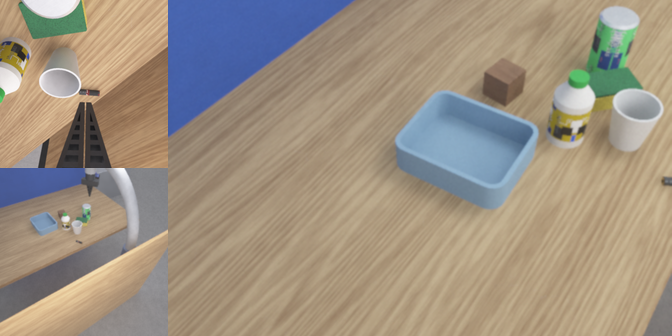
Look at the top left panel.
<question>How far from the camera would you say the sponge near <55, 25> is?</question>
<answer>289 millimeters.</answer>
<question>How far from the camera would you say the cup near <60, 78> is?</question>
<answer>377 millimeters.</answer>
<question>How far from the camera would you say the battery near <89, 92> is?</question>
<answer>439 millimeters.</answer>
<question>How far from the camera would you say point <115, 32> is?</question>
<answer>338 millimeters.</answer>
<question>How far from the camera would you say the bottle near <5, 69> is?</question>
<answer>290 millimeters.</answer>
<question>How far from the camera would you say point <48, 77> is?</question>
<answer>355 millimeters.</answer>
